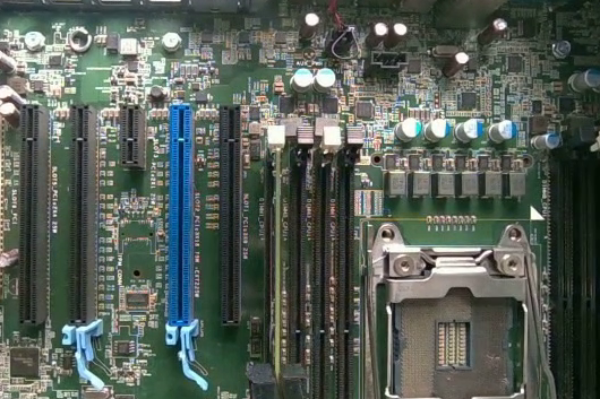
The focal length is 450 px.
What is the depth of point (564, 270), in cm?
19.4
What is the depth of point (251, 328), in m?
0.192
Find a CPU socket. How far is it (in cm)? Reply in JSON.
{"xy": [454, 338], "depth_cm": 19.3}
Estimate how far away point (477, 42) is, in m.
0.197
